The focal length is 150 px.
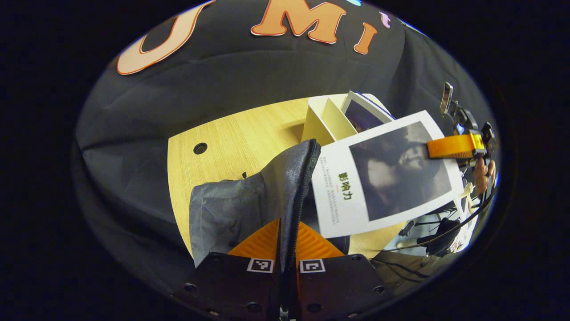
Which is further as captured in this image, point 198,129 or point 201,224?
point 198,129

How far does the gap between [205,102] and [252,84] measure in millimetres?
197

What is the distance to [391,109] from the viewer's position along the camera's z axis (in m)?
1.11

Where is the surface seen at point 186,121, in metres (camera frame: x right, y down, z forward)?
(-0.403, -0.194, 0.464)

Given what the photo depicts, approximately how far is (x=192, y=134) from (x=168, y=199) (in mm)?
323

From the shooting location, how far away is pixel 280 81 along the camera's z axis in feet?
1.68

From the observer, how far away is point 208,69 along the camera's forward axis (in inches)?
12.41

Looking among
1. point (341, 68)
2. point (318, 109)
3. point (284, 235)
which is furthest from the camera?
point (341, 68)

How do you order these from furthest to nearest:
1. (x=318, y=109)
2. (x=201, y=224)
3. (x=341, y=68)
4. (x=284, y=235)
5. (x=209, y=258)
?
1. (x=341, y=68)
2. (x=318, y=109)
3. (x=201, y=224)
4. (x=284, y=235)
5. (x=209, y=258)

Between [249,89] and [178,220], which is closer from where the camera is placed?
[178,220]

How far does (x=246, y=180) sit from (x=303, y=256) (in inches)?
12.43

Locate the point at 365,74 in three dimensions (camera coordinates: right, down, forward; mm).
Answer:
(525, -649, 633)

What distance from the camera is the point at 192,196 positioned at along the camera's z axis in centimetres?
32.1

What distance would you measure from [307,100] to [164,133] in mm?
721

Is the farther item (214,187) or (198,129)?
(198,129)

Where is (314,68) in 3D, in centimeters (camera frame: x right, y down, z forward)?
(13.3, -47.3, 48.9)

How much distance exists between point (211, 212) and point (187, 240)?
0.494ft

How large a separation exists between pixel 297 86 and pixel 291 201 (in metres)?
0.64

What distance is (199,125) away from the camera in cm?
53.0

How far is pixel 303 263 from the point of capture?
0.06 meters

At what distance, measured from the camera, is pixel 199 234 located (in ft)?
0.85

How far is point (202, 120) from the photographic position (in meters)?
0.51

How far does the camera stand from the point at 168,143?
470mm
